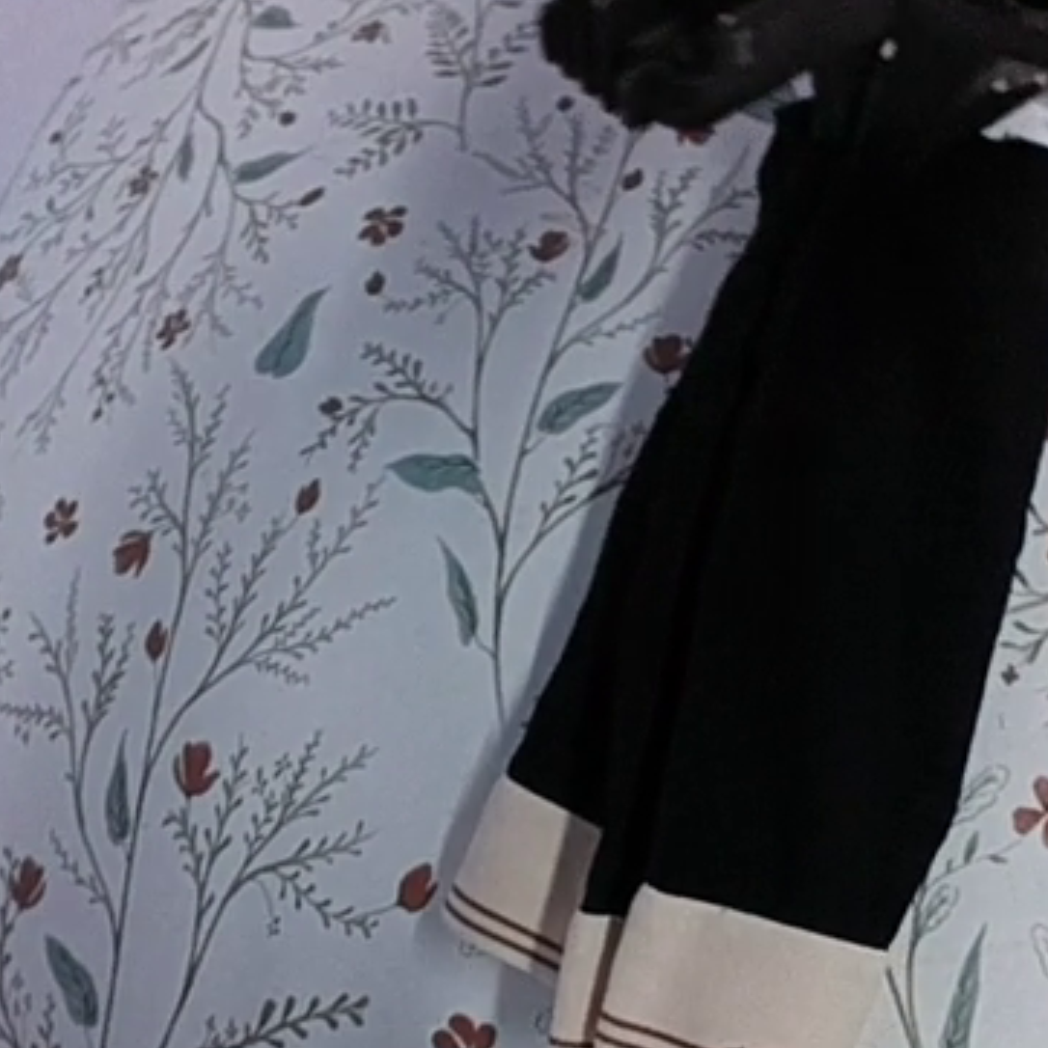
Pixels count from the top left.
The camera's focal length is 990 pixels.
<question>In the real world, how wide is the black fabric located at (757, 710)?
[a] 260mm [b] 86mm [c] 150mm</question>
<answer>b</answer>
